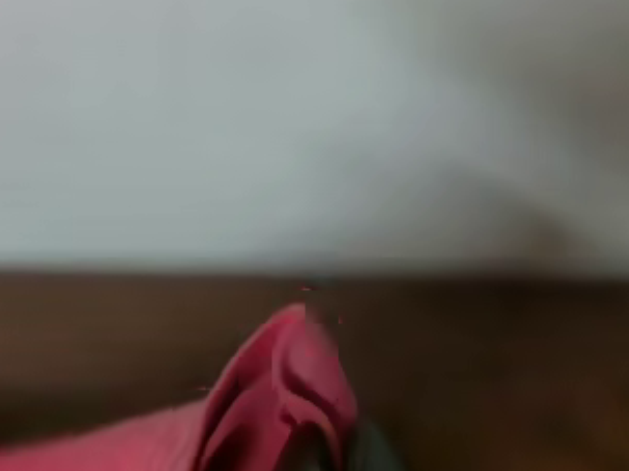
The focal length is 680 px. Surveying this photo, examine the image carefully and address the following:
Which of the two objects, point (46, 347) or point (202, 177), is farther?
point (46, 347)

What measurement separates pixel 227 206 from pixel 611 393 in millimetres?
189

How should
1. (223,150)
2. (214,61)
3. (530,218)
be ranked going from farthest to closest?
1. (530,218)
2. (223,150)
3. (214,61)

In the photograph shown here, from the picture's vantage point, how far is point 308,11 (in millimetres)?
200

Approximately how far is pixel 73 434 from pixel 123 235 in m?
0.094

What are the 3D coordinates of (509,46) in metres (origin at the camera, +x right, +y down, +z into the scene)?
(0.061, -0.059, 0.206)

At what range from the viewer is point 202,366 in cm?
32.2

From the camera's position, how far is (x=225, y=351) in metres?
0.325

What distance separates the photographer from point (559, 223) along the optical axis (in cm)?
29.0

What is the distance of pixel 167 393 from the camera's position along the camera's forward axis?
0.317 metres

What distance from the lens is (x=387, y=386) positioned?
30.7cm

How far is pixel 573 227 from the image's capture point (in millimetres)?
293

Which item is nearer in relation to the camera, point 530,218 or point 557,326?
point 530,218

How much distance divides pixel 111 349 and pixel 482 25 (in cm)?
23.2

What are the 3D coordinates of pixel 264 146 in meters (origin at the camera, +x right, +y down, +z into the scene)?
(-0.019, -0.034, 0.257)

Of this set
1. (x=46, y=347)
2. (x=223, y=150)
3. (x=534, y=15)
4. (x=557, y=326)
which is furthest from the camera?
(x=46, y=347)

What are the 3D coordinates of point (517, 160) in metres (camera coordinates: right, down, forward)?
(0.078, -0.028, 0.254)

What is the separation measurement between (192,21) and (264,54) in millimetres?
25

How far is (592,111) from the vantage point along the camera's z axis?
0.228 metres

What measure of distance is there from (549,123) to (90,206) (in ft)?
0.646

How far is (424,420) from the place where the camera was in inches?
11.72

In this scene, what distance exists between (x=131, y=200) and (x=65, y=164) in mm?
32

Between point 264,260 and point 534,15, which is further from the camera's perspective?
point 264,260
